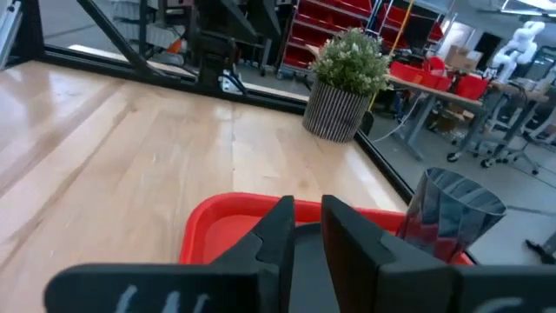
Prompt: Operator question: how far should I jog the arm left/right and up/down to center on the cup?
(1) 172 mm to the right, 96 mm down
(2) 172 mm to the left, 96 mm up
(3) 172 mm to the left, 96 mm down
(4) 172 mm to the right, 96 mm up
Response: (1) 172 mm to the right, 96 mm down

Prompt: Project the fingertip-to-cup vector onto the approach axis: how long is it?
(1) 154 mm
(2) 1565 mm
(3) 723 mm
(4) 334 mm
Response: (1) 154 mm

